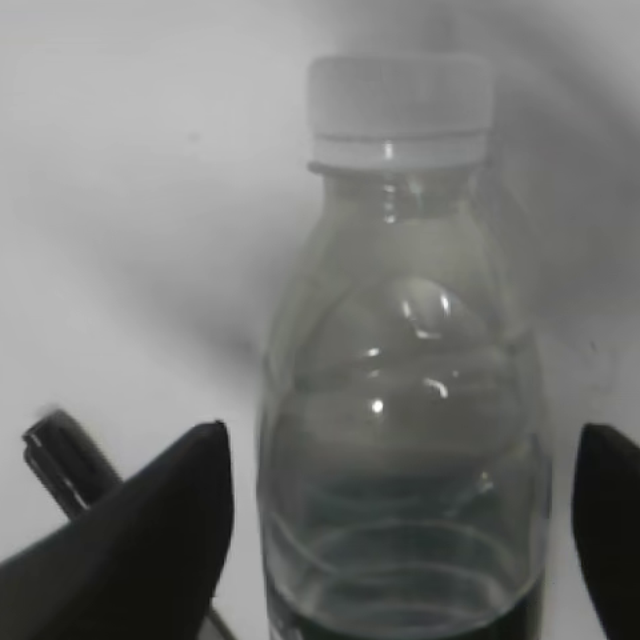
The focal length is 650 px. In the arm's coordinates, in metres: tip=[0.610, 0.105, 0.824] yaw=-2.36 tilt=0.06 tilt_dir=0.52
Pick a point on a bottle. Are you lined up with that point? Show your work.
Bottle: at (406, 399)
Where the gripper would land: (408, 398)
Offset right in the image ≈ -0.001 m
Offset up in the image ≈ -0.001 m
Image right, in the arm's axes = (cos(yaw), sin(yaw)) = (cos(-2.36), sin(-2.36)) = (-0.710, -0.704)
Image up, in the arm's axes = (-sin(yaw), cos(yaw)) = (0.704, -0.710)
Move = offset right × image right + offset up × image up = -0.001 × (-0.710, -0.704) + (-0.001) × (0.704, -0.710) = (0.000, 0.001) m
Goal = tip + move = (0.610, 0.105) + (0.000, 0.001) = (0.610, 0.106) m
Distance to move = √(0.000² + 0.001²) = 0.001 m
Lined up (within 0.02 m)? 0.001 < 0.02, so yes
